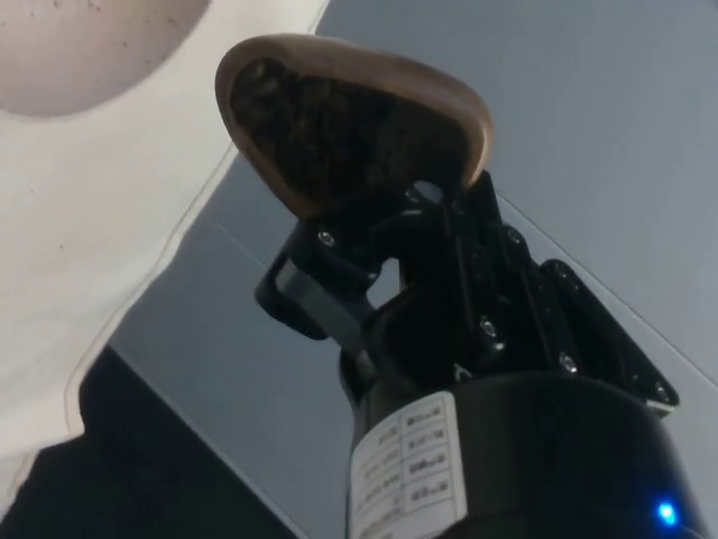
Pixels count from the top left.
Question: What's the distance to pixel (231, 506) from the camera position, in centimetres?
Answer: About 147.7 centimetres

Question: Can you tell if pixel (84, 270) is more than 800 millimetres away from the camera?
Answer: No

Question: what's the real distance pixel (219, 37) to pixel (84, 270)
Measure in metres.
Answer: About 0.202 metres

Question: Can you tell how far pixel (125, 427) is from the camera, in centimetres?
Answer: About 144.5 centimetres

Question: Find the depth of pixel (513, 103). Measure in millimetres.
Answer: About 1116 millimetres

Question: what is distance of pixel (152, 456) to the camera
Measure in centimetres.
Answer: About 144.5 centimetres

